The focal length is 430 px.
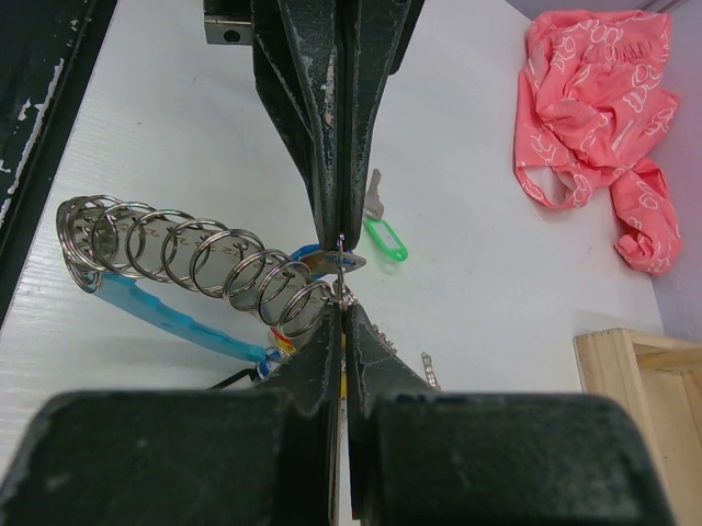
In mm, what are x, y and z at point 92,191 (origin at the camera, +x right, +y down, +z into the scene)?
(-149, -42, 245)

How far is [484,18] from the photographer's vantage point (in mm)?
583

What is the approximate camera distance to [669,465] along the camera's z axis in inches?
18.50

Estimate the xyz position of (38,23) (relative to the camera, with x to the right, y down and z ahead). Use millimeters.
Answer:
(-189, -146, 257)

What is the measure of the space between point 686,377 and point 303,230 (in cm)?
54.3

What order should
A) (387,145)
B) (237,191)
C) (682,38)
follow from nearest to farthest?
(237,191), (387,145), (682,38)

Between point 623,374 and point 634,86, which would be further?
point 634,86

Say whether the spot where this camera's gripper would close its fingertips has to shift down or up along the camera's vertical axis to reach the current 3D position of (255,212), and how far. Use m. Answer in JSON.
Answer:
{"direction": "up", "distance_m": 0.053}

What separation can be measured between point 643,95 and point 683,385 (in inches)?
14.71

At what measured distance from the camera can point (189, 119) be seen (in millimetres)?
293

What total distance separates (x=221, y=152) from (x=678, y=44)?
0.76 m

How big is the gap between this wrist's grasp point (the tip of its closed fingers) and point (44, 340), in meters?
0.16

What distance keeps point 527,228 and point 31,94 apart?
44.7cm

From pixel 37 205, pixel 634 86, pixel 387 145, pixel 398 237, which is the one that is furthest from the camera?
pixel 634 86

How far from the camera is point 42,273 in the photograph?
0.719ft

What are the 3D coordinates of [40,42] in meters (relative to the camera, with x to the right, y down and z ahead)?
(-0.186, -0.133, 0.254)

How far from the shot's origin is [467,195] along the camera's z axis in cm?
43.5

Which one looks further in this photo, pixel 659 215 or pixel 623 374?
pixel 659 215

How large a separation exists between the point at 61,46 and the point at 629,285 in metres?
0.64

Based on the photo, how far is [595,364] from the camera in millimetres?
429

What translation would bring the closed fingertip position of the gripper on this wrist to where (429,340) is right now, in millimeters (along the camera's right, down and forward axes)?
(65, 45, 197)

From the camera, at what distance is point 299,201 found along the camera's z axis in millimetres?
320

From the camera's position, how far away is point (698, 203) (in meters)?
0.60

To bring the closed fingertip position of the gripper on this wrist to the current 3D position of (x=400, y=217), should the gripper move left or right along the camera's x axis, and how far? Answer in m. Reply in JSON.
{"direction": "right", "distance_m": 0.045}

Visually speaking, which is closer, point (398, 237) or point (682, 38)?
point (398, 237)

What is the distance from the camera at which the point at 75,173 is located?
24.3cm

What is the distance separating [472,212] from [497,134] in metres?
0.14
